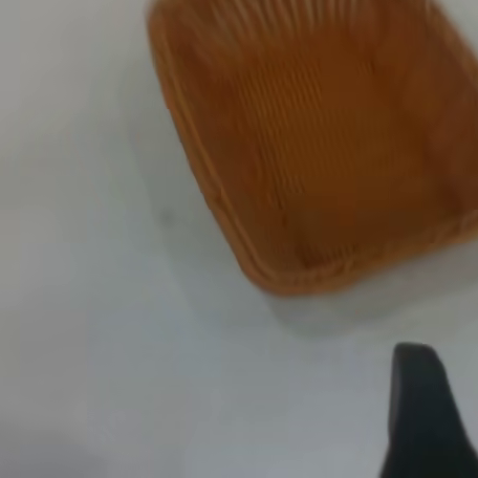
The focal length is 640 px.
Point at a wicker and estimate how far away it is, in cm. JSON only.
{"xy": [354, 145], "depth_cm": 50.6}
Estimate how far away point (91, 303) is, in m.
0.482
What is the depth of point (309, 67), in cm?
54.9
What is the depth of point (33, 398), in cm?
45.4
